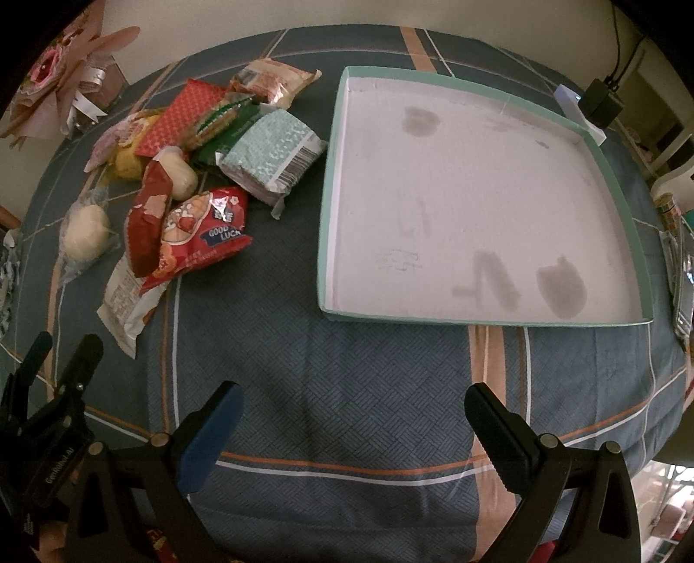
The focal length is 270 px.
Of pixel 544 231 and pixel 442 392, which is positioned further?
pixel 544 231

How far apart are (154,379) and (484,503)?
0.247 metres

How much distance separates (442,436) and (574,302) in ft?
0.474

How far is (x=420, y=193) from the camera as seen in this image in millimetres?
173

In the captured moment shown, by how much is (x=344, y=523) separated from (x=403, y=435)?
72 millimetres

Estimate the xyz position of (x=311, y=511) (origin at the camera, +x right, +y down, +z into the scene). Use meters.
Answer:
(-0.025, 0.130, 0.128)

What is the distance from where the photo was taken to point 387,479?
13.4 centimetres

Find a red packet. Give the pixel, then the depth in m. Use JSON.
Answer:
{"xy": [198, 234], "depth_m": 0.128}

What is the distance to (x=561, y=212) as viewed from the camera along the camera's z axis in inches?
6.74

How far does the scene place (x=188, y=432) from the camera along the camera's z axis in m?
0.065

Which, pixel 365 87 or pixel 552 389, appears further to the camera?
pixel 365 87

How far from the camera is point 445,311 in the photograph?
155 millimetres

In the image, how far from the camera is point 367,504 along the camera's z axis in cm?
13.0

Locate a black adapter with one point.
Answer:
[603, 101]

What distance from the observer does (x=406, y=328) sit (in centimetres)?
15.4

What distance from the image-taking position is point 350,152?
7.15 inches

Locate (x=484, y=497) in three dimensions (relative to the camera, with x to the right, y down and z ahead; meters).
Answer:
(0.090, 0.130, 0.127)

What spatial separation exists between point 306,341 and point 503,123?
11.04 inches

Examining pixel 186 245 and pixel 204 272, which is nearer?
pixel 186 245

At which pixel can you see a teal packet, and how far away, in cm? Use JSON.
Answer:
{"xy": [271, 154], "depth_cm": 14.8}

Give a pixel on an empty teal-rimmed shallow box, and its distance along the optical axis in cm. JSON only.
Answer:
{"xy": [477, 195], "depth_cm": 17.3}
